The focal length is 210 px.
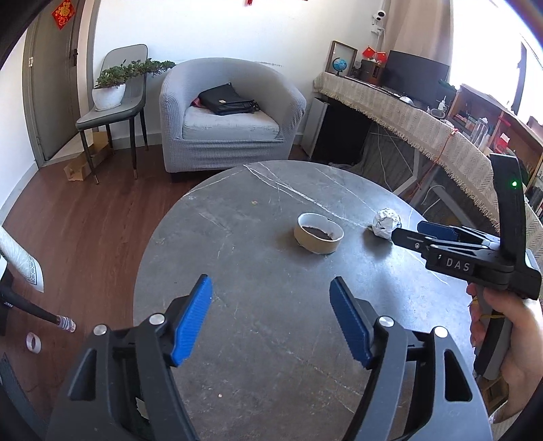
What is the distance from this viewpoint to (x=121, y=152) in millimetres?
1248

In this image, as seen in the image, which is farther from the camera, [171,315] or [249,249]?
[249,249]

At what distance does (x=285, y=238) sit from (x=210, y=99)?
110.9 cm

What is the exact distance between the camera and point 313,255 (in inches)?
9.02

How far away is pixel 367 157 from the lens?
1.559 metres

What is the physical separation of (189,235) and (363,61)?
6.045 ft

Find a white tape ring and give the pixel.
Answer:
(34, 341)

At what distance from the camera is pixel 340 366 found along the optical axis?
14.4cm

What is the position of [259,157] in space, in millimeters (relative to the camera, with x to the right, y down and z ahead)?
(-55, -355, 1071)

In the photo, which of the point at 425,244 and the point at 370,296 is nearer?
the point at 425,244

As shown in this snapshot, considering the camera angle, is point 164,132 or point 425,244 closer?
point 425,244

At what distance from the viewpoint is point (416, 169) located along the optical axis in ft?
3.173

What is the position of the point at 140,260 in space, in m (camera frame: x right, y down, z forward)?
(-0.525, 0.144, 0.722)

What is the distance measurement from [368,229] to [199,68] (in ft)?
4.304

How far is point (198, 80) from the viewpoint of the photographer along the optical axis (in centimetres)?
100.1

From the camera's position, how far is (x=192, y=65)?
0.921 m

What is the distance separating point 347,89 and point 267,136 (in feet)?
2.267

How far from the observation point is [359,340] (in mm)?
69
